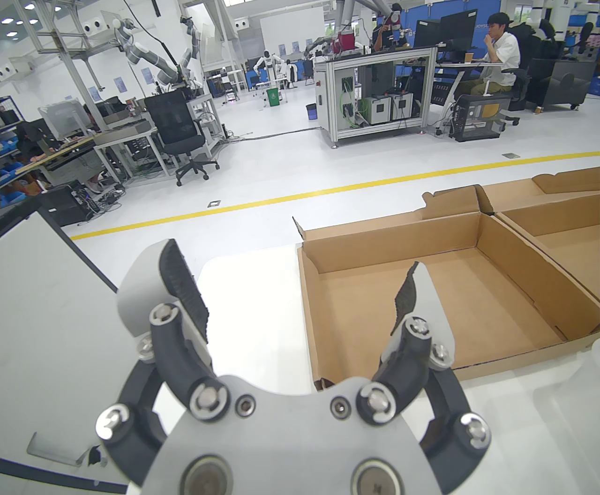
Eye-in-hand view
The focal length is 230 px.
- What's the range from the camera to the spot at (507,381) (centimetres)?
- 23 cm
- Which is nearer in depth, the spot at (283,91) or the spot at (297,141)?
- the spot at (297,141)
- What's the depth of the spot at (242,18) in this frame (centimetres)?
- 480 cm
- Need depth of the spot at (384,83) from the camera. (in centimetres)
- 286 cm
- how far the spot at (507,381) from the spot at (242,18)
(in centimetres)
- 728 cm
